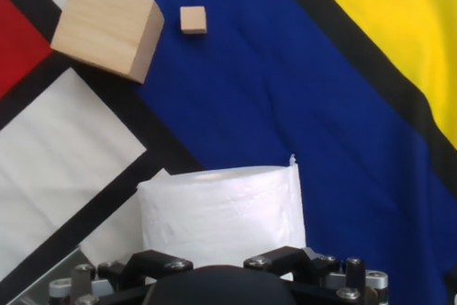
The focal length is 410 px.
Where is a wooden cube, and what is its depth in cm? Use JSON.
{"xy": [106, 27], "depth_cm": 30.4}
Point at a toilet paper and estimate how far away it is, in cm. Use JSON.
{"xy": [222, 215], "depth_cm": 21.4}
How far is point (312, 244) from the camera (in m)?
0.36
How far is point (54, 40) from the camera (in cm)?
30.4
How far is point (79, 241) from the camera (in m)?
0.36
